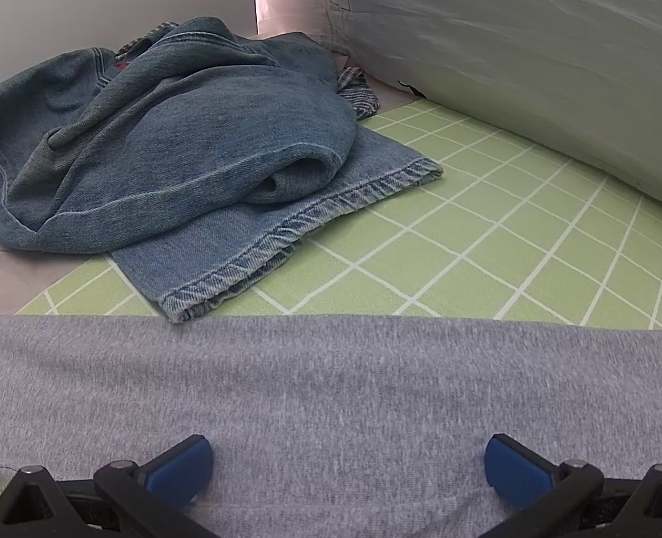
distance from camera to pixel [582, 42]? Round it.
About 24 cm
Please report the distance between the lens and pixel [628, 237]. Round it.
About 26 cm
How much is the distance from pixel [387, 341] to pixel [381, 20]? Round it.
About 38 cm
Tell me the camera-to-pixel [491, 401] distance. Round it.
About 16 cm
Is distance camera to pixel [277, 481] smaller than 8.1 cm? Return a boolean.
False
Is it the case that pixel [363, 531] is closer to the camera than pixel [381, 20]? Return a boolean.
True
